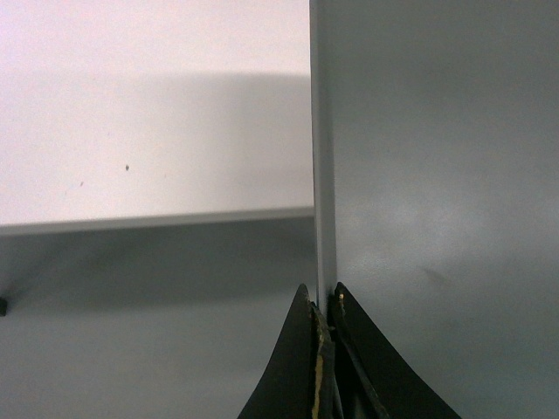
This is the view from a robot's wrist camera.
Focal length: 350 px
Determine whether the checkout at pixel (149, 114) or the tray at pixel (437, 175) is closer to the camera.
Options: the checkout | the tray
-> the tray
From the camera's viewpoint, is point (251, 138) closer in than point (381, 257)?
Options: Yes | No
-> No
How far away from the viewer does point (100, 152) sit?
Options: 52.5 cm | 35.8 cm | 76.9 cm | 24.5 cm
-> 24.5 cm
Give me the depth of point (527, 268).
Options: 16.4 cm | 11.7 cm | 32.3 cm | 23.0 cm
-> 11.7 cm
